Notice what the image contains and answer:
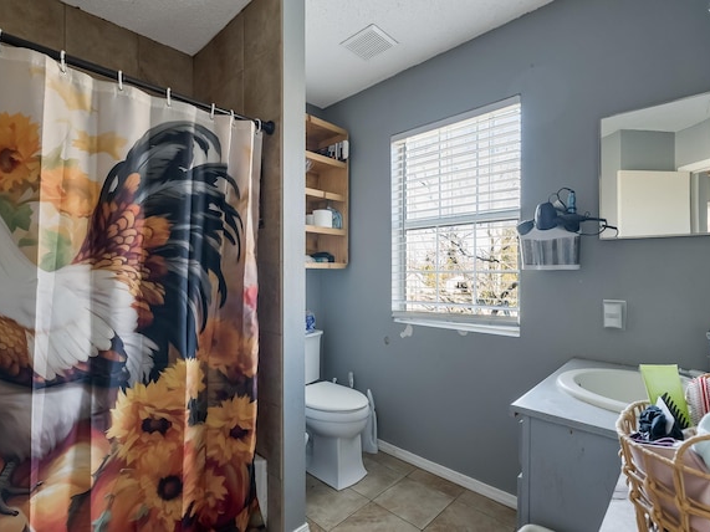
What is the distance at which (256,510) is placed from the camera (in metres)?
1.48

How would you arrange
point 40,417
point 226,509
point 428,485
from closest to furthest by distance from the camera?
point 40,417 < point 226,509 < point 428,485

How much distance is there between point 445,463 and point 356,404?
63 cm

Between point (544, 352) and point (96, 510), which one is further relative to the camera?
point (544, 352)

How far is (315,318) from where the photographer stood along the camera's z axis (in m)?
2.76

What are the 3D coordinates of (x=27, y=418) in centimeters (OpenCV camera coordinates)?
(-91, 42, 99)

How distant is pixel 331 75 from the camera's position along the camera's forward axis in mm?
2341

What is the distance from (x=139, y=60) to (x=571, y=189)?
221 centimetres

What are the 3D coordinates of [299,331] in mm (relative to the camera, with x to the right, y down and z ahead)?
(-240, 277, 1540)

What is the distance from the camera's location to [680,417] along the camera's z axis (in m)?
0.59

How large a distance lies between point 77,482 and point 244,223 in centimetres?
97

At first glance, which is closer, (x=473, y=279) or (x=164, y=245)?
(x=164, y=245)

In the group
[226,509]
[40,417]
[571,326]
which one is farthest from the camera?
[571,326]

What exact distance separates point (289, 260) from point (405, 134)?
4.20 feet

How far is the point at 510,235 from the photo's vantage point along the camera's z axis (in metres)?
1.95

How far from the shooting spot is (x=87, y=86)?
1089 millimetres

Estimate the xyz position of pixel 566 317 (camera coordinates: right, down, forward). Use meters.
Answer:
(0.97, 0.24, 1.70)

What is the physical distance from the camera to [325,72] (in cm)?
231

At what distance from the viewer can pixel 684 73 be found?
1438mm

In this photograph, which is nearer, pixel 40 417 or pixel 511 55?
pixel 40 417

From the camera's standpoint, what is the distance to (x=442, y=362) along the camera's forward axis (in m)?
2.11

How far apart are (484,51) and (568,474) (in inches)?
77.8

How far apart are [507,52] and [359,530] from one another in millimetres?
2450
